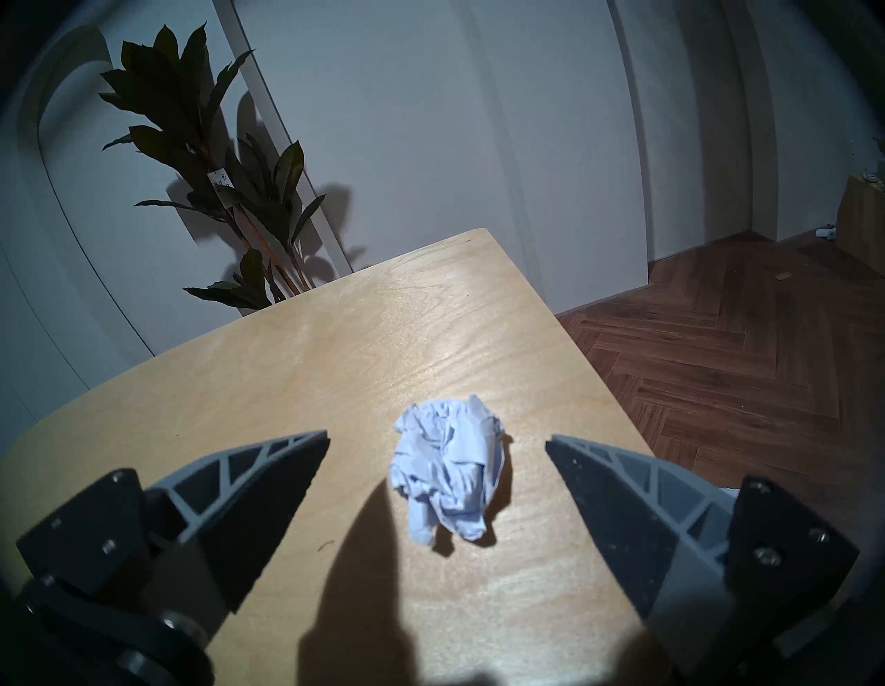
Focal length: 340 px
Width of the crumpled white paper ball at <447, 466> greater than 0.061 m?
No.

